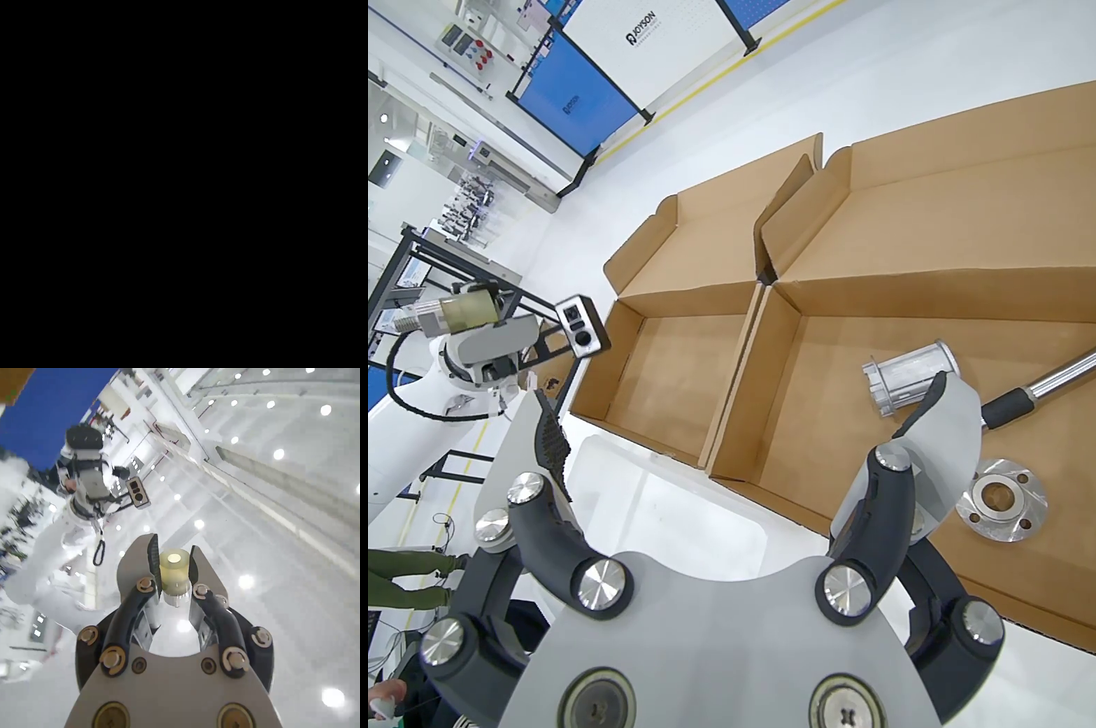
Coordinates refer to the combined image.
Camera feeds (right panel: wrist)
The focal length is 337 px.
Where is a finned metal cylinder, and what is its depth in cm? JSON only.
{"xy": [909, 377], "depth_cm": 25.7}
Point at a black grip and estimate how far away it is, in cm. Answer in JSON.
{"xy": [1008, 409], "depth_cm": 23.2}
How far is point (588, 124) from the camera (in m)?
3.455
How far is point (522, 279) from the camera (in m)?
3.820
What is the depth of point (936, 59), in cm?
129.2
